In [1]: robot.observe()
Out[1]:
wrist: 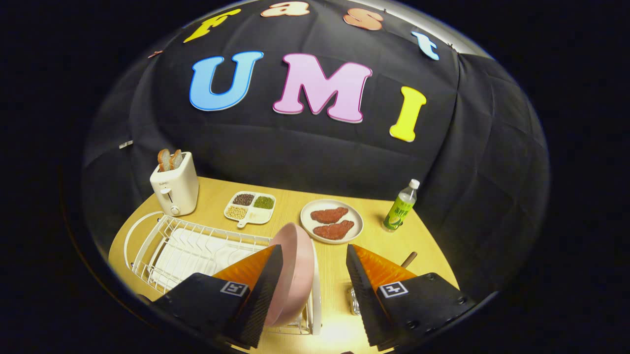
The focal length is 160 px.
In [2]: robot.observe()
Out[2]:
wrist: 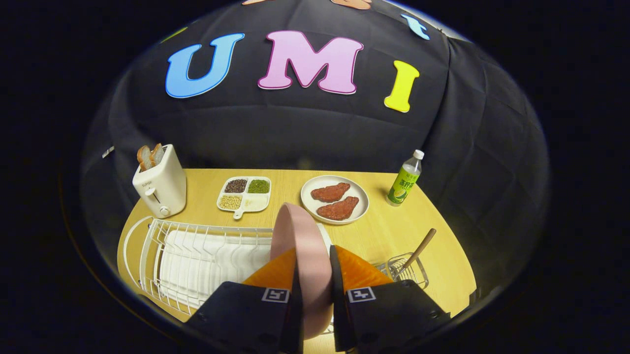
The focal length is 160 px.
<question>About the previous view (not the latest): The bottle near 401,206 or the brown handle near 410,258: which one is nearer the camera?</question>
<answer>the brown handle</answer>
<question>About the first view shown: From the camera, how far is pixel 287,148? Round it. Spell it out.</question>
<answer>sixty centimetres</answer>
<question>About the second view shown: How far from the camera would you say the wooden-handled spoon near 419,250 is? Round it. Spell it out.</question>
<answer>twenty-two centimetres</answer>
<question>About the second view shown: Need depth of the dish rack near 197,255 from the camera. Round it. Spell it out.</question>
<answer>twenty-five centimetres</answer>
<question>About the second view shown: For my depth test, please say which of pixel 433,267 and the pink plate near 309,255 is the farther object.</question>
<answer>pixel 433,267</answer>
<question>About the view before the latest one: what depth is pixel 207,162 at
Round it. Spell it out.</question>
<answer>fifty-eight centimetres</answer>
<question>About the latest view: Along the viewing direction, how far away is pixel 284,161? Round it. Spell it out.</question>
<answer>sixty-two centimetres</answer>
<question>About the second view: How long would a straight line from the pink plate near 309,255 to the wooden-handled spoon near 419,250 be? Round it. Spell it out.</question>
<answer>twenty-three centimetres</answer>
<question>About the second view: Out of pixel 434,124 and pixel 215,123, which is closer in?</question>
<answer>pixel 215,123</answer>
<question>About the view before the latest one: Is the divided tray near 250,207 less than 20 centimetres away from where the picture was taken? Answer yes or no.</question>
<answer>no</answer>
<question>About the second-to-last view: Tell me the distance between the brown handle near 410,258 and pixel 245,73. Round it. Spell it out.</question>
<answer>seventy-nine centimetres</answer>
